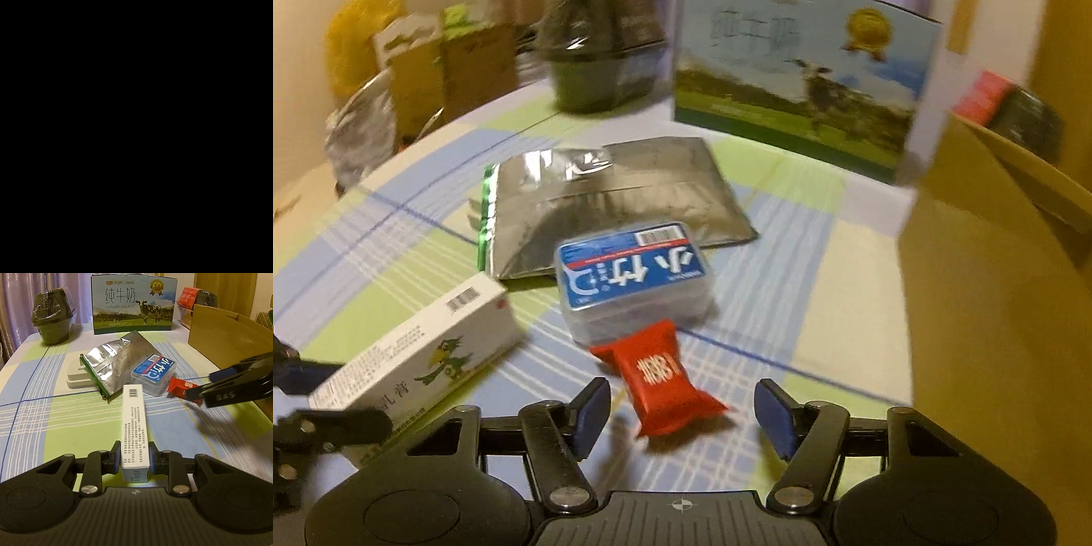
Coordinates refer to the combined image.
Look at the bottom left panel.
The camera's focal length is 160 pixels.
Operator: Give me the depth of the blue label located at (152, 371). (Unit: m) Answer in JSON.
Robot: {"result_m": 0.258}
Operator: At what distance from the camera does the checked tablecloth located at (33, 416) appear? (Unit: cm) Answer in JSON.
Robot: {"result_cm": 21.7}
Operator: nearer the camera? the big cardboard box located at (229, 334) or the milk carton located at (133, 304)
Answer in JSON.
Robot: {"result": "big cardboard box"}
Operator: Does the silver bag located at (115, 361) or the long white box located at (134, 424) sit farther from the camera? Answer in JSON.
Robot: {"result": "silver bag"}
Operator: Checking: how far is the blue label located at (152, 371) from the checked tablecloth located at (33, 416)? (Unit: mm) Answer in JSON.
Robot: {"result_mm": 214}
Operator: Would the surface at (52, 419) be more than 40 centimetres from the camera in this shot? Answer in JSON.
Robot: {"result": false}
